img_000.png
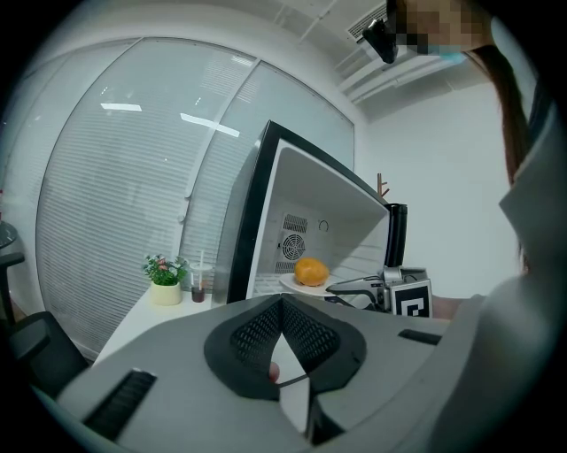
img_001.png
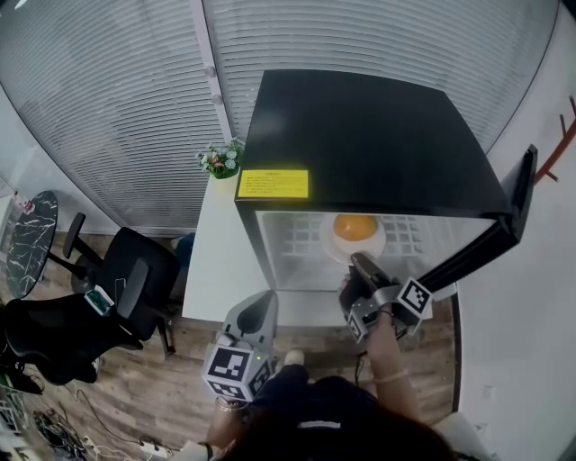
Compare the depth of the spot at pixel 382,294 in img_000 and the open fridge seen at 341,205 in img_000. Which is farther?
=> open fridge seen at 341,205 in img_000
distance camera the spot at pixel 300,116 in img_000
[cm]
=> 77.6
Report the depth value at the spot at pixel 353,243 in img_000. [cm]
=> 40.6
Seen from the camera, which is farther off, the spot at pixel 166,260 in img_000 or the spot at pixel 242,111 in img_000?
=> spot at pixel 242,111 in img_000
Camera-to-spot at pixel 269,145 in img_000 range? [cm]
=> 15.3
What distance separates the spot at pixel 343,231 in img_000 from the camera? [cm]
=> 44.9
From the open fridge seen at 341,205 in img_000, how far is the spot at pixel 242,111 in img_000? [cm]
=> 73.6
